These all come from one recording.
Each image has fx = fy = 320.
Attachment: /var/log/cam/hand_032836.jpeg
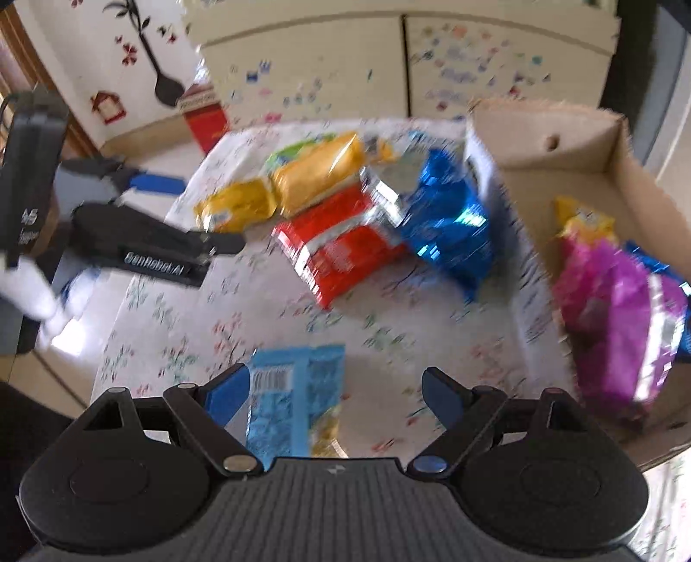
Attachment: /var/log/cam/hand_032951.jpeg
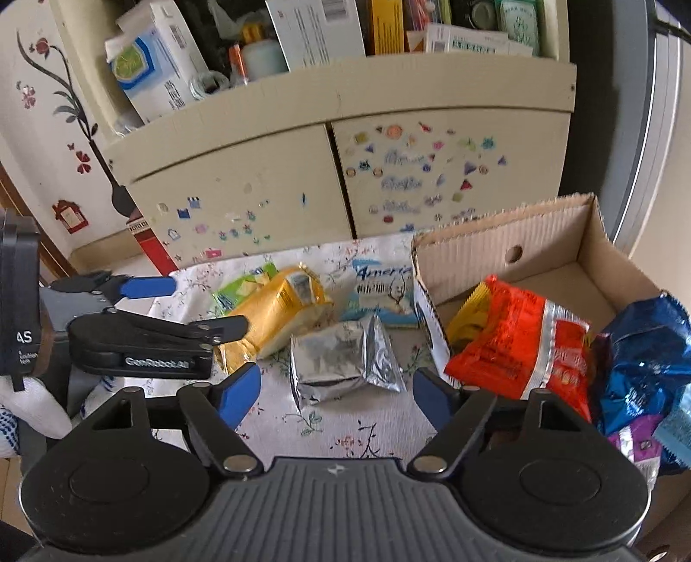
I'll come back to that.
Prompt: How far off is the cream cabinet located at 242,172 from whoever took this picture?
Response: 32.0 centimeters

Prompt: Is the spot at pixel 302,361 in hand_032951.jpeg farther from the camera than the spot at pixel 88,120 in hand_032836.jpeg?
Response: no

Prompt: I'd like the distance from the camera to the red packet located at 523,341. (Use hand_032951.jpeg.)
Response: 16.1 centimeters

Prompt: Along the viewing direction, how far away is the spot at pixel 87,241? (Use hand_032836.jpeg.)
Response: 12.5 centimeters

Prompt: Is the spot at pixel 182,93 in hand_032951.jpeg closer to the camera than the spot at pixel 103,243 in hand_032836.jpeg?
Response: no

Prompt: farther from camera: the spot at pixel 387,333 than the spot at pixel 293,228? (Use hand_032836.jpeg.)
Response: no

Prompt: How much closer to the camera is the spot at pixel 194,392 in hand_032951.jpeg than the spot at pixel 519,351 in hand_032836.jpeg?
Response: 10.7 centimeters

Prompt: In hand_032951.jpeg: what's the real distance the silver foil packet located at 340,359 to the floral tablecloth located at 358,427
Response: 5.4 centimeters

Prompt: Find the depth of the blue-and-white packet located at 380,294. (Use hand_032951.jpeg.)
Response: 29.1 centimeters

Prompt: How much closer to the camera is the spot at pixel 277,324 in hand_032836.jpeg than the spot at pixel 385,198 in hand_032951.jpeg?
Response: 10.1 centimeters

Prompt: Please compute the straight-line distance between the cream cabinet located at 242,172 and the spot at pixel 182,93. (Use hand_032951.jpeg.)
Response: 11.8 centimeters

